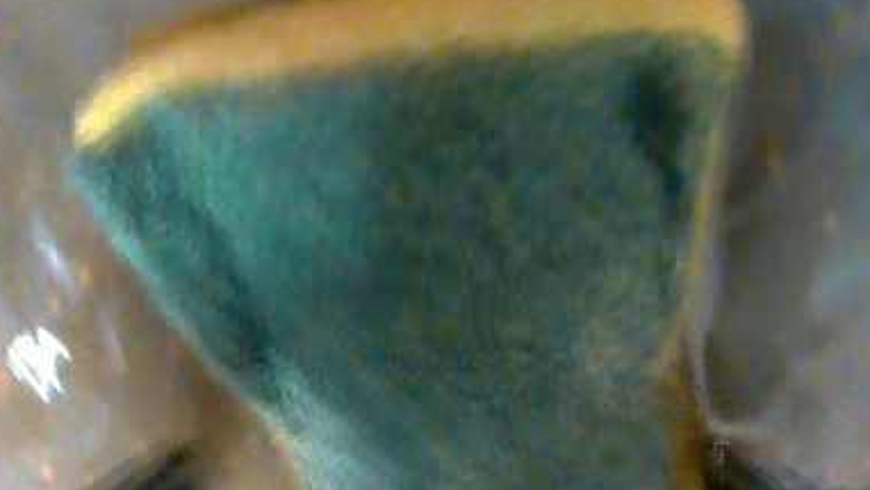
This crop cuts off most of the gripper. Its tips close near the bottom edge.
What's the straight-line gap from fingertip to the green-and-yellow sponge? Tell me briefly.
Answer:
roughly 0.032 m
